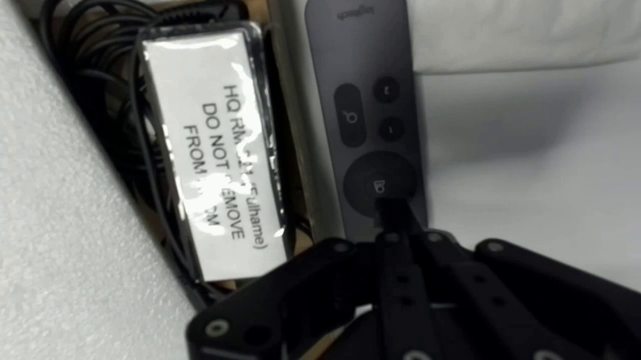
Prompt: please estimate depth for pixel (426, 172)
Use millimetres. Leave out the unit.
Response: 196

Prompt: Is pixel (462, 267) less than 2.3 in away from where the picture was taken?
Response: No.

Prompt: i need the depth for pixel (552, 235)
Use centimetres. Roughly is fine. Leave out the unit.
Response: 21

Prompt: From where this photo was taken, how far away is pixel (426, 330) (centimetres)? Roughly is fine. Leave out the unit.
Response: 8

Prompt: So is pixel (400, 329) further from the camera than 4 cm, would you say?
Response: Yes.

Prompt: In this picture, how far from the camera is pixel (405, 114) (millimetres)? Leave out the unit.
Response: 181

